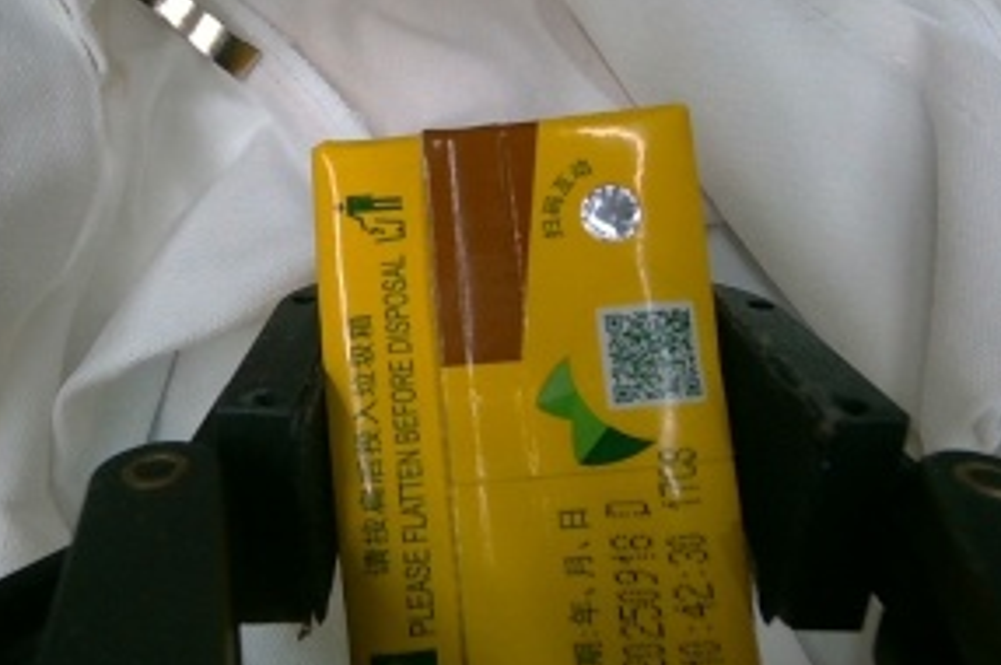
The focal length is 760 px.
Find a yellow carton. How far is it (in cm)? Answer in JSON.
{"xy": [544, 551], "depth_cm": 6.3}
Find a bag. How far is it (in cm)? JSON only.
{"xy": [925, 71], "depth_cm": 16.0}
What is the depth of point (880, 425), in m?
0.063
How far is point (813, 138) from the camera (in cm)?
16.6
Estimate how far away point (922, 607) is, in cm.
5.9
